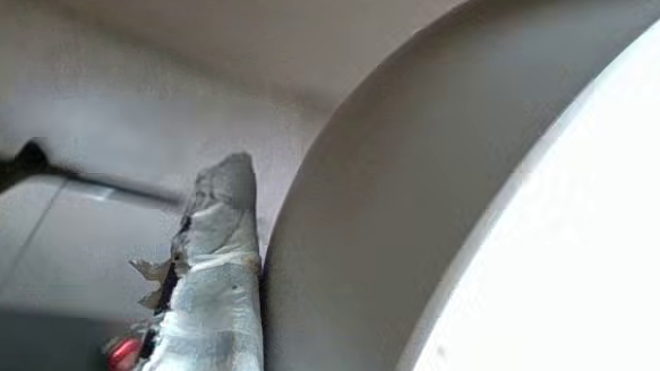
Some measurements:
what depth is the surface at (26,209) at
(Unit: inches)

It's 18.2 inches away.

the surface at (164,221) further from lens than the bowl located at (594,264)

Yes.

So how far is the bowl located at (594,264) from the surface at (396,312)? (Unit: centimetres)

Estimated: 8.3 centimetres.

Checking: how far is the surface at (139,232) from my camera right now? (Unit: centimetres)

Roughly 53.4 centimetres.

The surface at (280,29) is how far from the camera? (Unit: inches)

It's 20.9 inches away.

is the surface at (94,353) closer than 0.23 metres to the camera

No.

